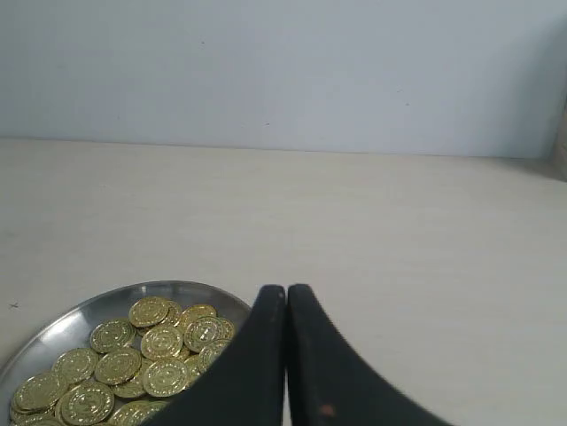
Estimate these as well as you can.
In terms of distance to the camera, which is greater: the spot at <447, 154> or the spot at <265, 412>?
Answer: It's the spot at <447, 154>.
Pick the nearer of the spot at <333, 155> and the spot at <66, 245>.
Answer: Going with the spot at <66, 245>.
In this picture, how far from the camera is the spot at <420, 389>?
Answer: 322 mm.
